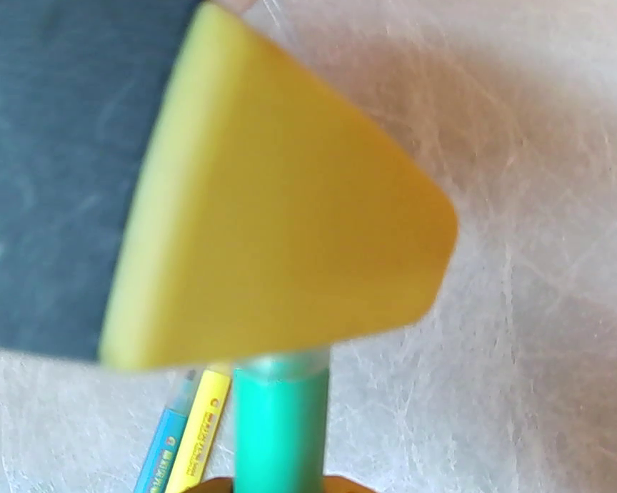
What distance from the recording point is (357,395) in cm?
22.6

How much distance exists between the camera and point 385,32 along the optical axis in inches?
13.08

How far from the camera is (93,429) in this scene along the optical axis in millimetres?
263

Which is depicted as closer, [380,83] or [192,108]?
[192,108]

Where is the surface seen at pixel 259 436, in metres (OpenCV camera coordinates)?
(-0.007, 0.028, 0.066)

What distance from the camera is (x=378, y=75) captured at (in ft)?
1.027

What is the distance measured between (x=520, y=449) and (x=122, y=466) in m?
0.217

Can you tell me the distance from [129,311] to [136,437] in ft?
0.823

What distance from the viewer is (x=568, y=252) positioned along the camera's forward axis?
0.724ft

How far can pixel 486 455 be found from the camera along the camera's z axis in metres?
0.193

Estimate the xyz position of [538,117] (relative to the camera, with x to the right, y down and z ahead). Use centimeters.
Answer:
(14.2, -7.8, 26.0)

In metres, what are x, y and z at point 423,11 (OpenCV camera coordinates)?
(0.093, -0.181, 0.331)

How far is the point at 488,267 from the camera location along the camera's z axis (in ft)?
0.764

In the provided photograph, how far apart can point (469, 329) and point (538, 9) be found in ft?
0.824

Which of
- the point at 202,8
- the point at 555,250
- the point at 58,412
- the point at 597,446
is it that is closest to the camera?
the point at 202,8

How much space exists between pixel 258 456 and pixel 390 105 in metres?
0.269

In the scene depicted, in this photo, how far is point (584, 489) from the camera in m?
0.168

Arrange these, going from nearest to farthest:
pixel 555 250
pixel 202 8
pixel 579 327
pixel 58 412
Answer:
1. pixel 202 8
2. pixel 579 327
3. pixel 555 250
4. pixel 58 412

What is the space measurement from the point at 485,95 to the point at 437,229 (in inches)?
10.37

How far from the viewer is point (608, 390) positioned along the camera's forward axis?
0.184 metres

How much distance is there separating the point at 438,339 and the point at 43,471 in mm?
264

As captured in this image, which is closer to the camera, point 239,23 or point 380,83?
point 239,23
